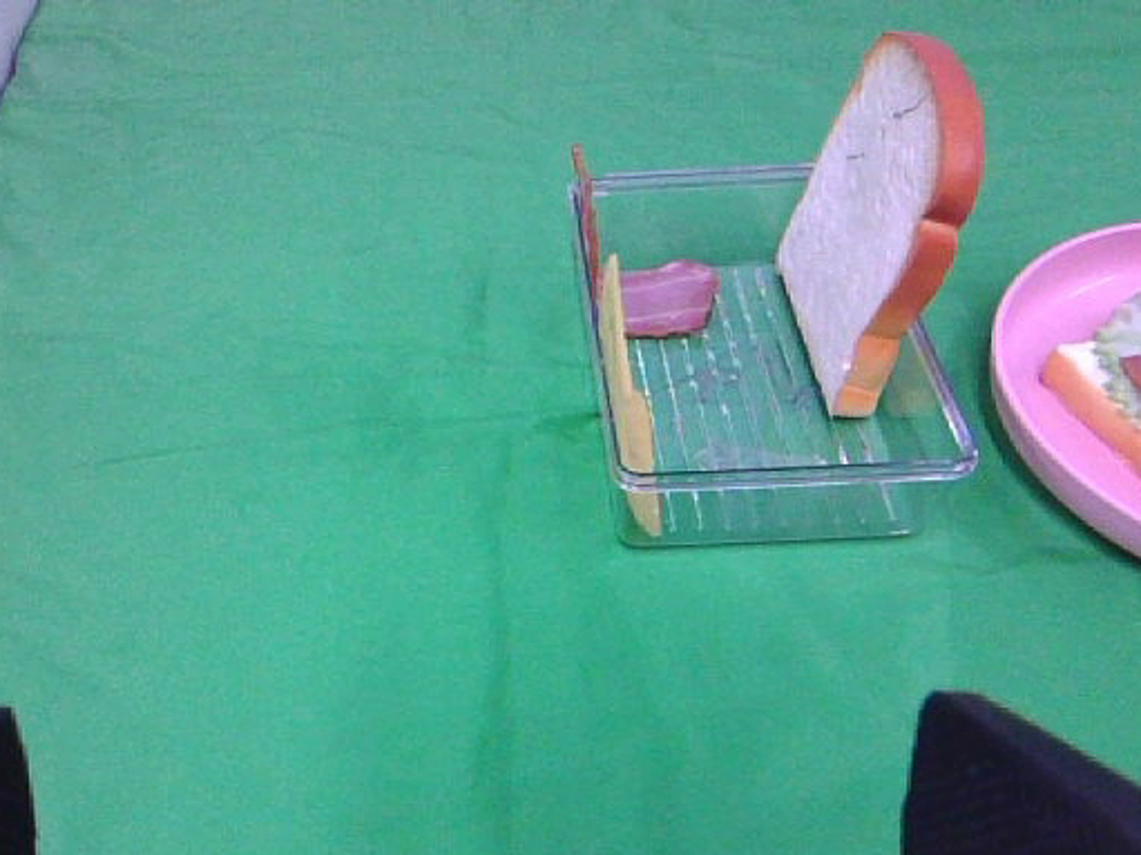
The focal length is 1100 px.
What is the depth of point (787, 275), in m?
0.527
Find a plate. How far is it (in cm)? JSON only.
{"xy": [1063, 295], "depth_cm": 50.8}
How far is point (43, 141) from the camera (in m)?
0.632
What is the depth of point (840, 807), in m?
0.370
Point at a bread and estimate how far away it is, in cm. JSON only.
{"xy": [869, 235], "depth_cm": 44.6}
